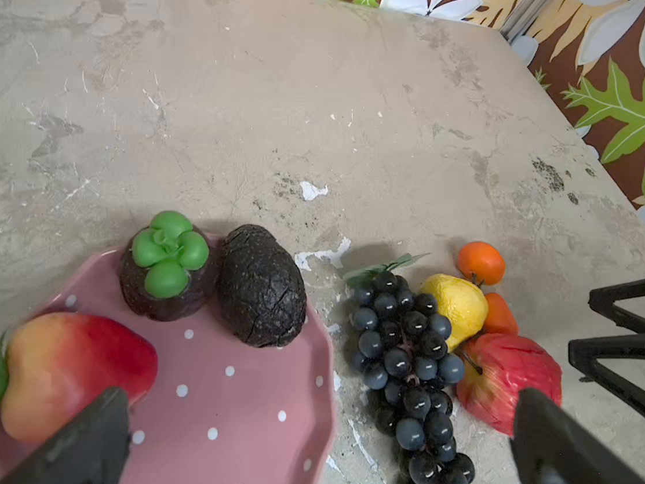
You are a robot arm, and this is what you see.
Query: Which way in the image should the dark avocado be dragged so it ends up nearer the red apple, left or right?
Result: Left
Query: Sorting detections by x ascending, would the pink dotted fruit bowl at [224, 425] come after or before an object sitting exactly at the image centre?
Result: Before
Query: After swapping the dark avocado with the red apple, is the red apple on the left or right side of the dark avocado, as seen by the camera?
Result: Right
Query: Would a person facing the camera need to reach to their right to get the pink dotted fruit bowl at [224, 425]?
Result: Yes
Query: To bring the green-topped mangosteen within the gripper's grasp, should the gripper travel toward the camera image's left side?
Result: Yes
Query: If you read the image row by row starting at the top edge, which of the dark avocado or the red apple comes up first?
Result: The dark avocado
